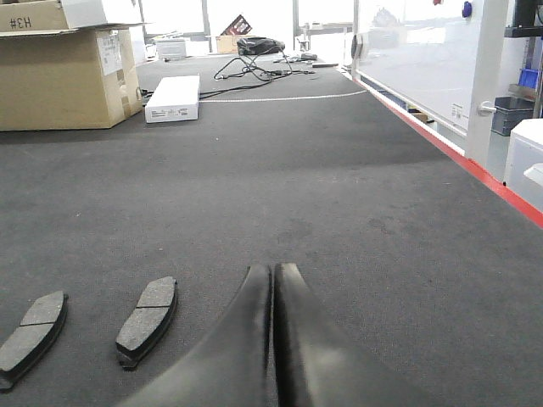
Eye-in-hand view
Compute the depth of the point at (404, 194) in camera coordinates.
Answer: Approximately 24.7 in.
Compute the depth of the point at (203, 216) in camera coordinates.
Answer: Approximately 23.3 in.
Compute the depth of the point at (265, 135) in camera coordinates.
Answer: Approximately 38.8 in.
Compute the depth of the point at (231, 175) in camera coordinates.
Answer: Approximately 29.0 in.
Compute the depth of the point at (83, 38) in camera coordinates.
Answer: Approximately 40.3 in.
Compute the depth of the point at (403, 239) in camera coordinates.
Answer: Approximately 20.0 in.
